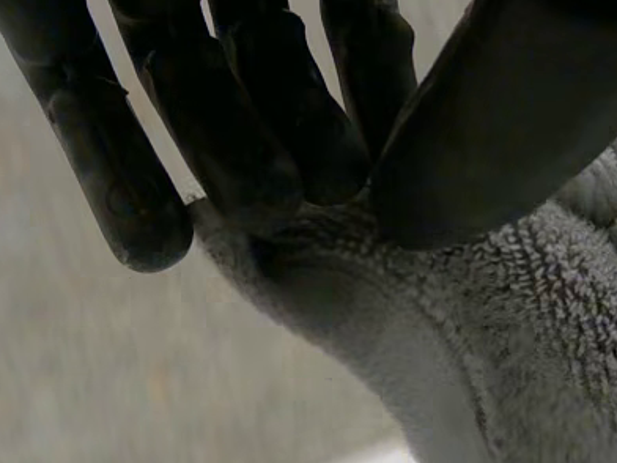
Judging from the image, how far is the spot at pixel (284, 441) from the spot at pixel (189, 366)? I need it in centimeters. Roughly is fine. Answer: 13 centimeters
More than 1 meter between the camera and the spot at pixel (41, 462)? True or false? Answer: false
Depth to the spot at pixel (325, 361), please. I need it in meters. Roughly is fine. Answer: 0.66 meters
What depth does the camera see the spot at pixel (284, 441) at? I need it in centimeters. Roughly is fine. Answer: 65 centimeters
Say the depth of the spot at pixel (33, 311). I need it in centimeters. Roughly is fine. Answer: 60 centimeters
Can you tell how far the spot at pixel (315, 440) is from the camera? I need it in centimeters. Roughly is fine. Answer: 66 centimeters
